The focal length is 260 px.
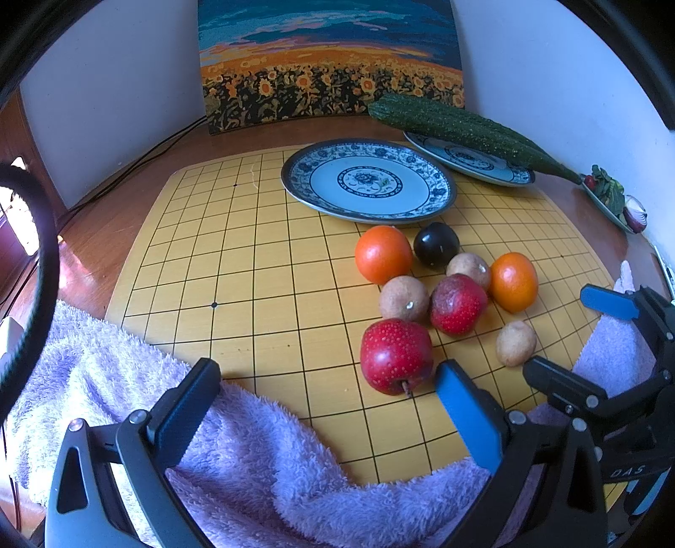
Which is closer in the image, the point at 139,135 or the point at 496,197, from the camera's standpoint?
the point at 496,197

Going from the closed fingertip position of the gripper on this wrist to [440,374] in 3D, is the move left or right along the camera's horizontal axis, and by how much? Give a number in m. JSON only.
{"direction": "right", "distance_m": 0.049}

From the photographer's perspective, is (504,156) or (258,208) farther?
(504,156)

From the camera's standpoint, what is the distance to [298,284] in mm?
148

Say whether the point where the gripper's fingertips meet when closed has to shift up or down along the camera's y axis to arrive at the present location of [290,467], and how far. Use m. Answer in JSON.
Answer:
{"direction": "down", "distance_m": 0.033}

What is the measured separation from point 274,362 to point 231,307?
42 millimetres

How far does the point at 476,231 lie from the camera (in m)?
0.177

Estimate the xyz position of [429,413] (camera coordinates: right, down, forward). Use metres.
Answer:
(0.047, 0.058, 0.101)

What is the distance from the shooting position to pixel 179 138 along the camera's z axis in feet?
1.161

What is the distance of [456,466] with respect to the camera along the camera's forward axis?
3.01 inches

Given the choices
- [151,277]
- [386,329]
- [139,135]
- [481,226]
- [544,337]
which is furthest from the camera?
[139,135]

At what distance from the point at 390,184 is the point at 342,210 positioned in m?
0.062

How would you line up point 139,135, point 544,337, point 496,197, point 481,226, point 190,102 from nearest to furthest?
point 544,337
point 481,226
point 496,197
point 139,135
point 190,102

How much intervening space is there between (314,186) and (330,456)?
19.0 centimetres

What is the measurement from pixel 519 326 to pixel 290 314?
12.2 cm

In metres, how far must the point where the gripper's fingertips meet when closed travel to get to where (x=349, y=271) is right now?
0.051

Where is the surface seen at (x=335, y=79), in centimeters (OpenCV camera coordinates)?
(1.4, -34.7, 32.9)

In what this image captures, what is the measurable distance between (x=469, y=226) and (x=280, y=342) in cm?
16.7

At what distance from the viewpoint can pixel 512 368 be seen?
11.0 cm

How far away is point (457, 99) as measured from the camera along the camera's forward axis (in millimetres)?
370

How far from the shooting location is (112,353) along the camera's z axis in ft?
0.353

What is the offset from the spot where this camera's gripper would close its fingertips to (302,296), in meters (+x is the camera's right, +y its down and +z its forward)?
(-0.013, -0.030, 0.012)

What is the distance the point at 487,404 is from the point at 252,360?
0.103 meters

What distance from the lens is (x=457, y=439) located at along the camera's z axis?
9.2 cm

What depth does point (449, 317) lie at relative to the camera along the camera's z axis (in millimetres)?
107

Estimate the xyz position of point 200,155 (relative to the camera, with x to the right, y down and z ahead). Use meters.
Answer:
(-0.173, -0.180, 0.290)

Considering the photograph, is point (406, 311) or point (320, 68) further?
point (320, 68)
